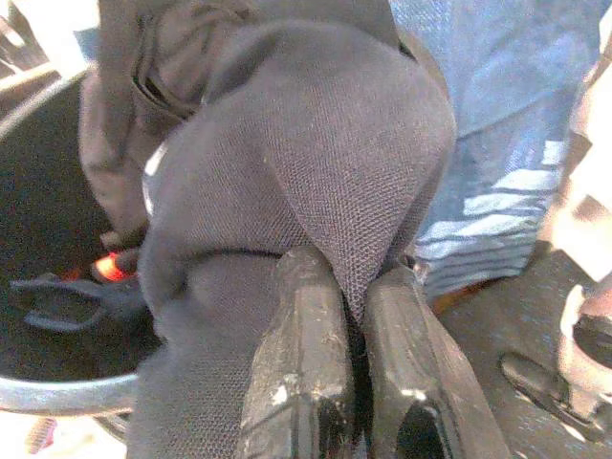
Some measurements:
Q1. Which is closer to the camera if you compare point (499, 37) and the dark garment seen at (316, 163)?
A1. the dark garment seen at (316, 163)

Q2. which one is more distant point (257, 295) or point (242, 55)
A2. point (242, 55)

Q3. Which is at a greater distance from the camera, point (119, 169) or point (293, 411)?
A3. point (119, 169)

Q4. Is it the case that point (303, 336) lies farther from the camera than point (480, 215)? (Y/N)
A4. N

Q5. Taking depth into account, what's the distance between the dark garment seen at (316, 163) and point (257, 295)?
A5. 3.6 cm

